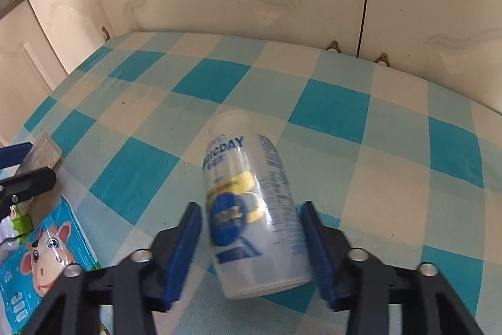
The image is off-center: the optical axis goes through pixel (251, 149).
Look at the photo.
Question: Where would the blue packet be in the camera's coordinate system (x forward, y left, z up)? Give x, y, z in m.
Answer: (0.116, 0.131, -0.065)

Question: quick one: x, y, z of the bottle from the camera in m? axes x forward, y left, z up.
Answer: (0.088, -0.002, -0.040)

